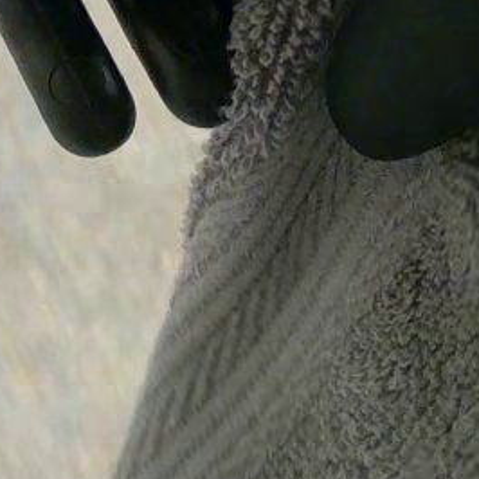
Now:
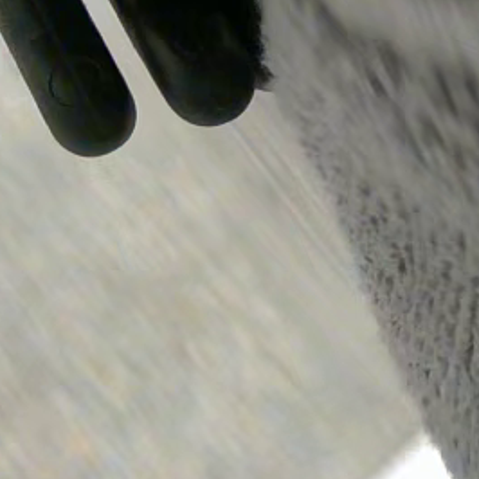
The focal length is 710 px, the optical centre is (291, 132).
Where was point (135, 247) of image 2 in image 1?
[136, 157]
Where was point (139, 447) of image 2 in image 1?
[97, 337]
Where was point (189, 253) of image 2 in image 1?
[184, 175]
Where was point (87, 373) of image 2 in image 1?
[65, 260]
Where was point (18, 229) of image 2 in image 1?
[31, 113]
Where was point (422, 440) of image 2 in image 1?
hidden
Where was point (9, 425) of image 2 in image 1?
out of view
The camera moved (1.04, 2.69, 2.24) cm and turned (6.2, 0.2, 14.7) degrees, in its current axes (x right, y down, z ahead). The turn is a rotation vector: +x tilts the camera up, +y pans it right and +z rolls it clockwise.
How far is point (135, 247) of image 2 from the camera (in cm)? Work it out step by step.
Match in image 1: (136, 157)
Lens distortion: small
Without the rotation = (136, 157) rotated by (-6.2, -0.2, -14.7) degrees = (153, 273)
Parallax in y = 273 - 247 = 26 px
Pixels from centre = 273 - 132 = 141 px
Depth = (focal length * move down - pixels from centre * move ahead) / parallax = (710 * 2.69 - 141 * 2.24) / 26 = (1909.9 - 315.84) / 26 = 1594.06 / 26 = 61.3 cm
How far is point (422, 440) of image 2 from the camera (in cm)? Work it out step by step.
Match in image 1: hidden, so can't triangulate
Depth by eye: about 62.8 cm
